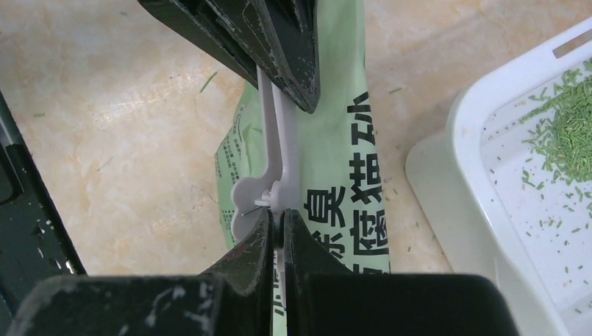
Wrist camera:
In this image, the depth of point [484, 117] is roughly 19.1 cm.
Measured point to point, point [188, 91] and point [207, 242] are 15.3 cm apart.
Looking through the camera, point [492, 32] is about 35.9 cm away.
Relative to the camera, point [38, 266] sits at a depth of 29.5 cm.
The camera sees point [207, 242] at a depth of 31.4 cm.
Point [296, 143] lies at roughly 16.1 cm from the camera.
